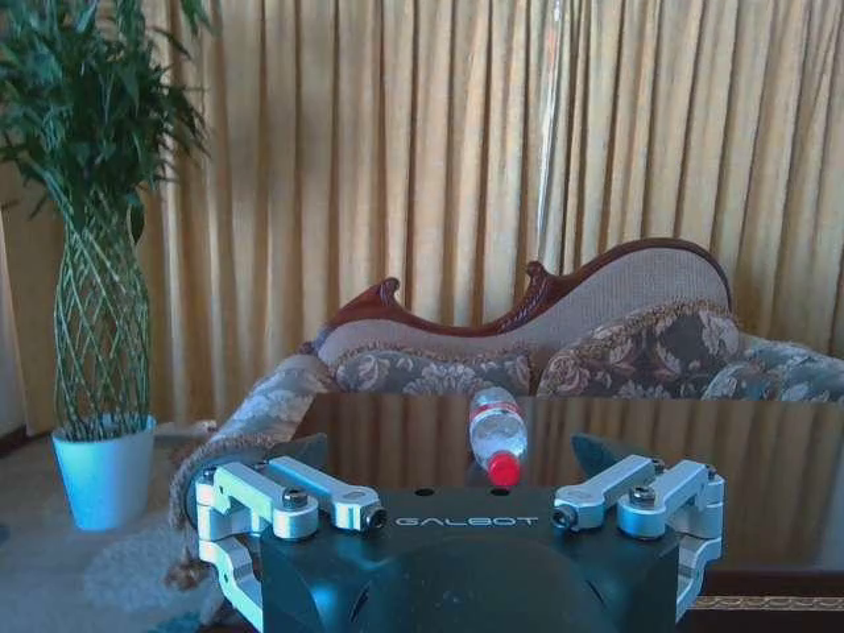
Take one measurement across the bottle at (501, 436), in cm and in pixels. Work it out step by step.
True span ≈ 6.4 cm
Opposite edges: (470, 436), (526, 436)
Span in the image = 526 - 470 = 56 px
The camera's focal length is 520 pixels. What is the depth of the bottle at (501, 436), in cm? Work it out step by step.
Depth = focal length · true span / span in the image = 520 · 6.4 / 56 = 59.4 cm
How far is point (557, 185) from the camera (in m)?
2.501
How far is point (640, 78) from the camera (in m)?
2.473
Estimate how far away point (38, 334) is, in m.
2.480
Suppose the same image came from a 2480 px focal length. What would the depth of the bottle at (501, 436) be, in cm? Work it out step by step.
Depth = focal length · true span / span in the image = 2480 · 6.4 / 56 = 283.4 cm
